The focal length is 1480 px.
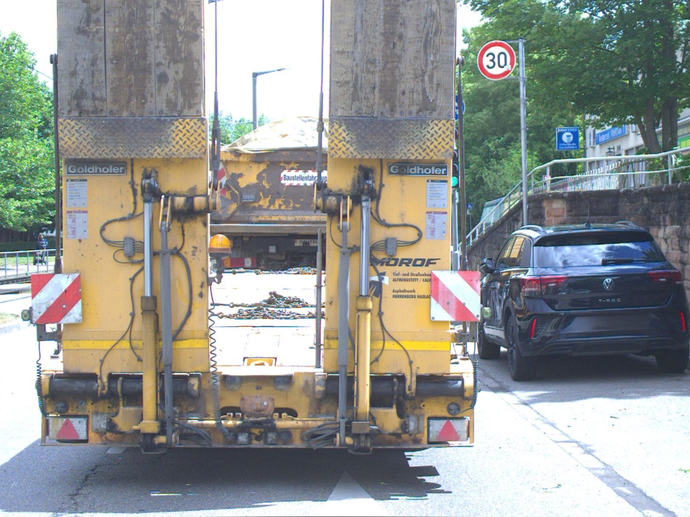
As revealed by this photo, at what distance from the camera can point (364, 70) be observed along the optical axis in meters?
8.28

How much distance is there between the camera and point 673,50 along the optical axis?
24.6m

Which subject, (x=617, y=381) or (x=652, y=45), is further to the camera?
(x=652, y=45)

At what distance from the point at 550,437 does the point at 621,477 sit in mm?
1826

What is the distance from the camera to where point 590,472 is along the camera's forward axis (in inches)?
369

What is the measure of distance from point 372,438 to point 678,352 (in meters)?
7.12

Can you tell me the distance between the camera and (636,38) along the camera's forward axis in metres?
27.6

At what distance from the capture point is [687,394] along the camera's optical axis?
13.5 m

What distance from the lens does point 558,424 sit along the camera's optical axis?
1182 cm

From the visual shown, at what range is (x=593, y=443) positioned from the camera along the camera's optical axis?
35.3 feet

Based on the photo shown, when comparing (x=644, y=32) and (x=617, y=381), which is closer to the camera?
(x=617, y=381)

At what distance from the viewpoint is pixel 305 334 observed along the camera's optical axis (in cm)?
978

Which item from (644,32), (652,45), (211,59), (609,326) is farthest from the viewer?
(644,32)

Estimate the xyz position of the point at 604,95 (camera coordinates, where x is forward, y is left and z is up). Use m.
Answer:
(25.34, -4.45, 2.77)

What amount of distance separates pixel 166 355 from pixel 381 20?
224cm

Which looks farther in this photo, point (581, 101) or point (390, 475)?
point (581, 101)

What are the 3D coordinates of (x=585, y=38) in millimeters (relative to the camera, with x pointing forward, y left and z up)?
(25054, -4066, 3702)

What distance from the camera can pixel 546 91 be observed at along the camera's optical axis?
85.9ft

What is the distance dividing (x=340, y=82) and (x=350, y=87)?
0.12m

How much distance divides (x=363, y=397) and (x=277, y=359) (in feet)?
2.79

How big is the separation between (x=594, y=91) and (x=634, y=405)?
13541 millimetres

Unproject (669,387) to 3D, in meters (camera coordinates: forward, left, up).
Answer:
(14.12, -3.10, -1.22)

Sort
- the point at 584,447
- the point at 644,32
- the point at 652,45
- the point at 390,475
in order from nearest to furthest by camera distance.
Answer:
the point at 390,475 → the point at 584,447 → the point at 652,45 → the point at 644,32
